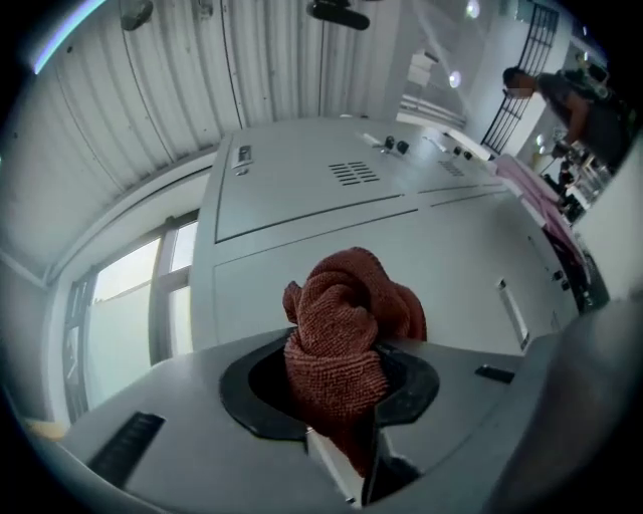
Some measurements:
<question>Where along the depth axis is pixel 439,194, counting from the camera (centimeters)? Digits only.</question>
<answer>21.5</answer>
<question>How much extra distance from the camera does pixel 187,226 have compared with pixel 398,191 (centimeters)? Digits only.</question>
<answer>93.3</answer>
<question>How far back from the lens is pixel 359,275 (centimeters)? Digits only.</question>
<answer>8.3</answer>
<question>Report the depth value at pixel 354,145. Use centimeters. Digits only.</question>
<answer>28.3</answer>
<question>Please give distance of pixel 398,191 from pixel 354,145. Use centimeters. Digits only.</question>
<answer>16.9</answer>
